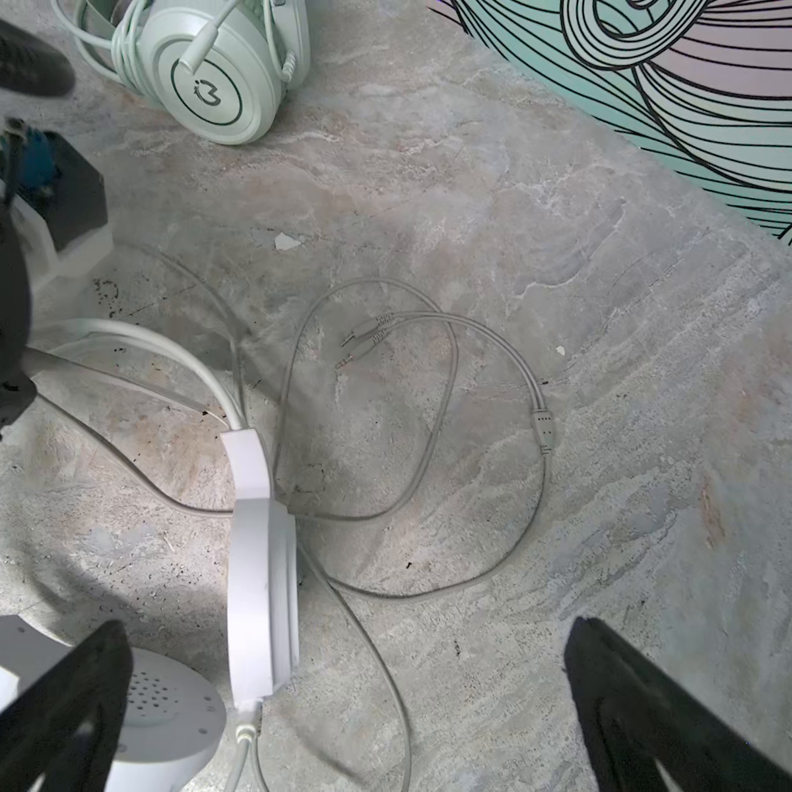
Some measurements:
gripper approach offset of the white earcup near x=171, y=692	8.2 centimetres
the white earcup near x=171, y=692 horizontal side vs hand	left
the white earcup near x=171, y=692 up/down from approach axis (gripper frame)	down: 15.1 centimetres
